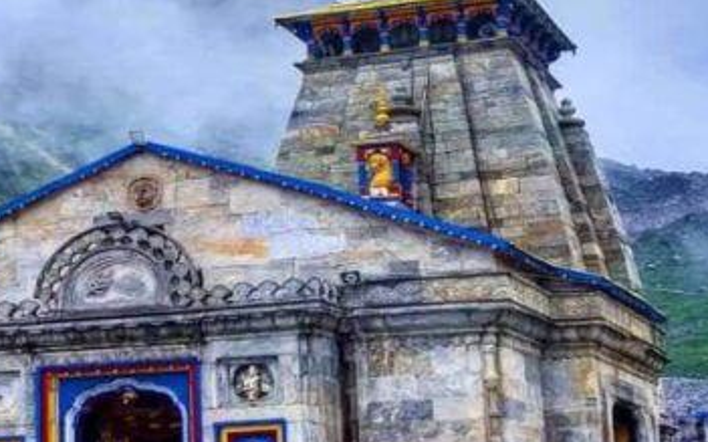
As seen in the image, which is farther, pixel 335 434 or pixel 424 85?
pixel 424 85

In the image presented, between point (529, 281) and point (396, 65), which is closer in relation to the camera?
point (529, 281)

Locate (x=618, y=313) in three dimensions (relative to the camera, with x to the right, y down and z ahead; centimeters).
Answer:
(513, 180, 3543)

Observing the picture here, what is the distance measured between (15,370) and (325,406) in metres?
5.69

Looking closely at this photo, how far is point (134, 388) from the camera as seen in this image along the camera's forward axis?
3153 centimetres

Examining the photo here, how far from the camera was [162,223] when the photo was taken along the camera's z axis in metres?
32.7

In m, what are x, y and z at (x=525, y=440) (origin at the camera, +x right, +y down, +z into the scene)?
(3.00, 3.86, 31.91)

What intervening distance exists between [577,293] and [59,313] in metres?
9.63

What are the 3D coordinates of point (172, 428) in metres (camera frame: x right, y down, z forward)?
(-3.51, 4.02, 34.63)

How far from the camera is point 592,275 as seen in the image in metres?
33.9

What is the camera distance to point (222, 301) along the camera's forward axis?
31.0 meters

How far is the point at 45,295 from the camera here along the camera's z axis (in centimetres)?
3222

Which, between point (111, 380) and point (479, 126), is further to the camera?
point (479, 126)

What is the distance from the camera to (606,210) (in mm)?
39558

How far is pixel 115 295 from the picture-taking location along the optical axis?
32.0 meters

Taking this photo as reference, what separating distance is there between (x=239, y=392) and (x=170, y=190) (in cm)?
434

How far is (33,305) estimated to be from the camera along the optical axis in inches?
1260

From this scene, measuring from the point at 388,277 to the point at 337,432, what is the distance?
2838 millimetres

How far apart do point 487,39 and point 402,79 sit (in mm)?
2010

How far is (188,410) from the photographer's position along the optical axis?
102 ft

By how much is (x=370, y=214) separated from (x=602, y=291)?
16.7 ft
